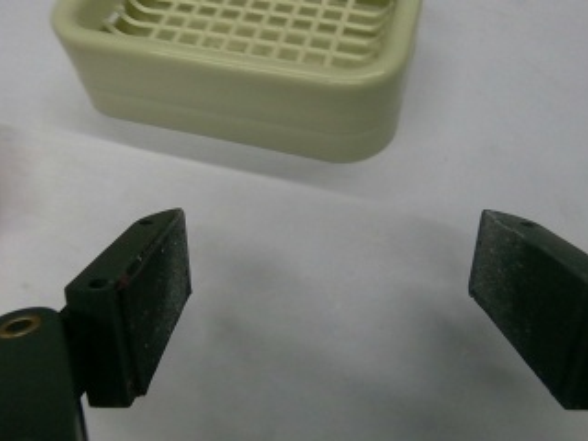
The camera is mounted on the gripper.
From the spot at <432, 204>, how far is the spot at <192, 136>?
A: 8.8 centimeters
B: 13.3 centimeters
A
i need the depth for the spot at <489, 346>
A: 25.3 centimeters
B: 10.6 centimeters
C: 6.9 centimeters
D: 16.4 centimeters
B
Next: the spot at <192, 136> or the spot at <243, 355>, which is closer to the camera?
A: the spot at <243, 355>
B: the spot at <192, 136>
A
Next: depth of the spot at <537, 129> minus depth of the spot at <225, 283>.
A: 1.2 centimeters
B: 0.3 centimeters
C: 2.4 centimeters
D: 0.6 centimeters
C
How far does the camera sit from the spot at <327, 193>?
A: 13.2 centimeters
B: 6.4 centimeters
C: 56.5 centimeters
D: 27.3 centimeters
A
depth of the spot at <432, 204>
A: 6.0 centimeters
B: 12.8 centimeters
B
